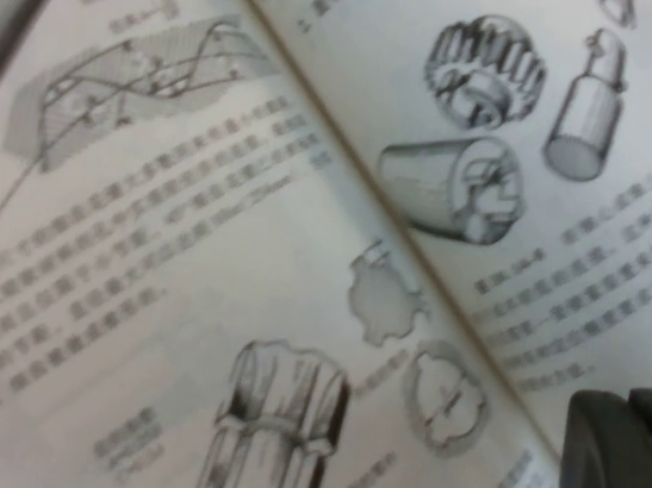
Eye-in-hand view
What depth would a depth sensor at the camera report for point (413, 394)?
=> Roughly 4.8 inches from the viewpoint.
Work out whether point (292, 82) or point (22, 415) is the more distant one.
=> Point (292, 82) is the more distant one.
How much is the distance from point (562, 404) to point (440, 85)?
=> Looks like 2.3 inches.
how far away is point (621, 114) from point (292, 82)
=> About 2.3 inches, straight-line.
